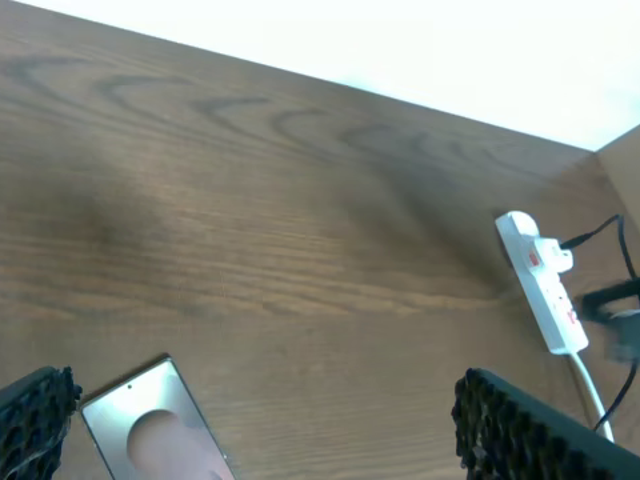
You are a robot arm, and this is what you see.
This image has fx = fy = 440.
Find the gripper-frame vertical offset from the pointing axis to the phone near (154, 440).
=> down 203 millimetres
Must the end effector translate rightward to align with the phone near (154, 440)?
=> no
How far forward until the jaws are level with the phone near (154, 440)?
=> 152 millimetres
